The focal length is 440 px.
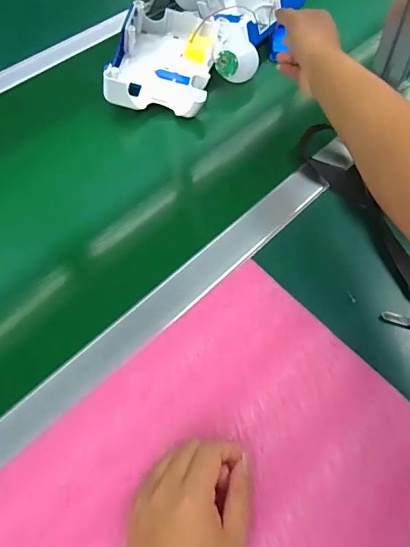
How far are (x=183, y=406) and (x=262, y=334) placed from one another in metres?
0.10

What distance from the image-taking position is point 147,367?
1.420 feet

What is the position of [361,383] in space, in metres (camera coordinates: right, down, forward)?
(0.144, 0.096, 0.421)

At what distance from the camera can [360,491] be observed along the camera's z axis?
0.38 metres

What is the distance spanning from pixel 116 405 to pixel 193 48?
1.683 ft

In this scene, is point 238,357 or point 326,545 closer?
point 326,545

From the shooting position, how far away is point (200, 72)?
24.02 inches

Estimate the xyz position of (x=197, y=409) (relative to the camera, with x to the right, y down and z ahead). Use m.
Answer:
(-0.006, 0.116, 0.419)

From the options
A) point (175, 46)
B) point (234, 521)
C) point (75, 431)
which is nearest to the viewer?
point (234, 521)

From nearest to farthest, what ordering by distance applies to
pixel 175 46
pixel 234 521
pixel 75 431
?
pixel 234 521, pixel 75 431, pixel 175 46

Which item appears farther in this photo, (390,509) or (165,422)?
(165,422)

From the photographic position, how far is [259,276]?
1.555 ft

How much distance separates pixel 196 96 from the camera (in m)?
0.56

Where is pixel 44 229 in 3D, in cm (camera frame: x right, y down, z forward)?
(-24.3, -7.2, 68.5)

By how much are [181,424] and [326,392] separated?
0.434 feet

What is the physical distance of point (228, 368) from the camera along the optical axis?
1.417 feet

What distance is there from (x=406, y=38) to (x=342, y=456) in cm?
42.0

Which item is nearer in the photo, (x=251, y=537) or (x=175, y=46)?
(x=251, y=537)

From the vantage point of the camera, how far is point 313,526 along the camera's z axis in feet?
1.23

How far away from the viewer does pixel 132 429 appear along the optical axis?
16.25 inches

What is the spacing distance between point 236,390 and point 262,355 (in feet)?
0.13

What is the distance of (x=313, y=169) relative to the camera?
542 millimetres

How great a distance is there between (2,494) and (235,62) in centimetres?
53.5
